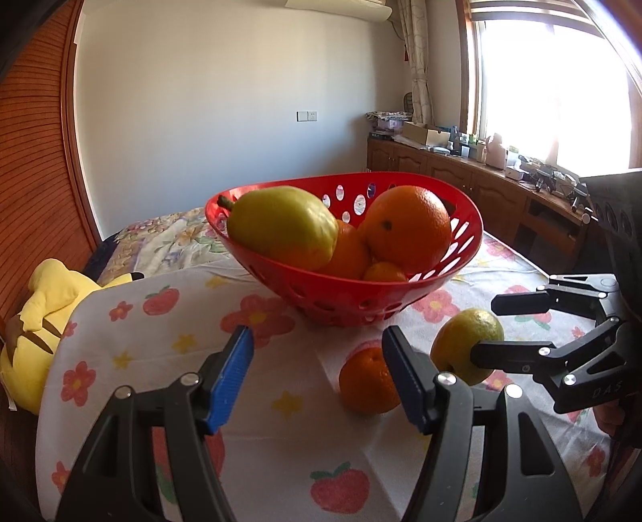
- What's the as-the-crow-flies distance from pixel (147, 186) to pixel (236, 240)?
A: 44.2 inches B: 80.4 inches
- B
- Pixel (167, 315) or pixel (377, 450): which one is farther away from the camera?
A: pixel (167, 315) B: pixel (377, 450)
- A
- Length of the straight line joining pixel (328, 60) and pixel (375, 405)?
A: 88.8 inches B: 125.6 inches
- A
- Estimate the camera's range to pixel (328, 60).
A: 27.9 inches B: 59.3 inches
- B
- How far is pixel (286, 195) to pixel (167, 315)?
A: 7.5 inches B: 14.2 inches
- A
